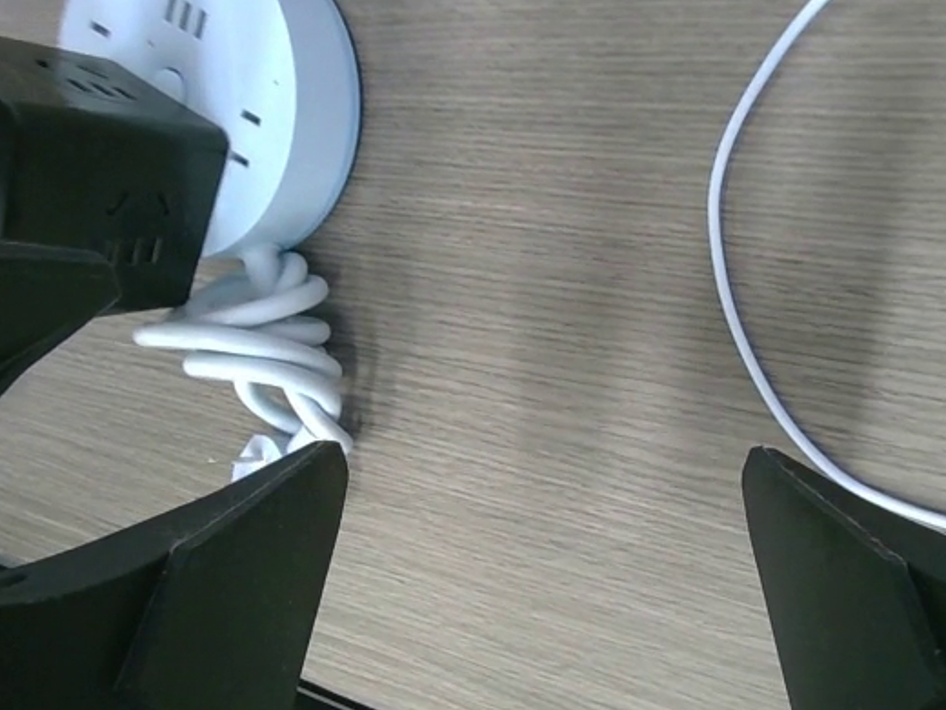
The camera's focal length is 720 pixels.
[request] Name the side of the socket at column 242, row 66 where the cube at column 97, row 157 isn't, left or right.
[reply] Right
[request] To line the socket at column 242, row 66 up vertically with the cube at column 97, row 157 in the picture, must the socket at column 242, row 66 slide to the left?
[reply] Yes
